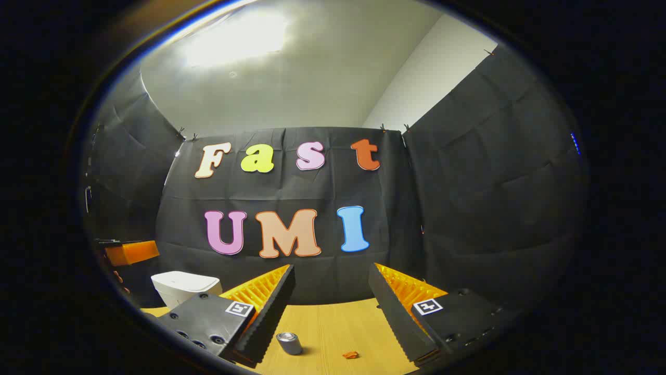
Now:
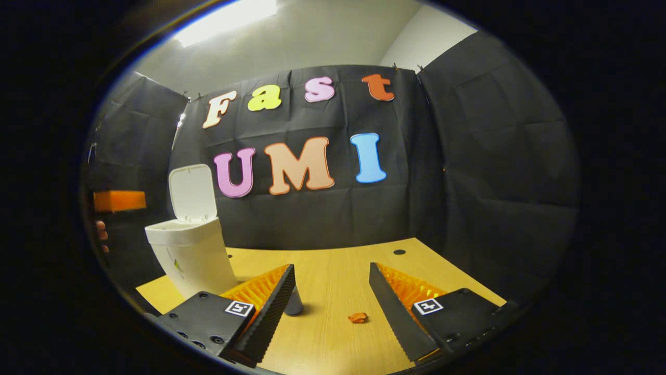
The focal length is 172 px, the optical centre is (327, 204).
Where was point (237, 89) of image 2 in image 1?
[232, 141]
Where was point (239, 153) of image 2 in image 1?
[230, 214]
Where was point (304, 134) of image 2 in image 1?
[294, 205]
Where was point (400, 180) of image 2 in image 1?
[382, 248]
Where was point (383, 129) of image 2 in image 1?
[367, 200]
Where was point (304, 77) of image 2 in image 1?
[297, 139]
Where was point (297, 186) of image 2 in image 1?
[286, 253]
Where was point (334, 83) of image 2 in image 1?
[325, 150]
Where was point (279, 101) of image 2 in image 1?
[271, 165]
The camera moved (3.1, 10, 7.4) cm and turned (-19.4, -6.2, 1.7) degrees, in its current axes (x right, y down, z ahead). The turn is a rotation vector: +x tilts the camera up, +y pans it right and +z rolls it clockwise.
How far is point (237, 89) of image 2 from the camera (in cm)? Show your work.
In image 1: (232, 141)
Lens distortion: too large to triangulate
Depth by eye ~ 81.6 cm
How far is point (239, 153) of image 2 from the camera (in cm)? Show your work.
In image 1: (230, 214)
Lens distortion: too large to triangulate
Depth by eye ~ 85.9 cm
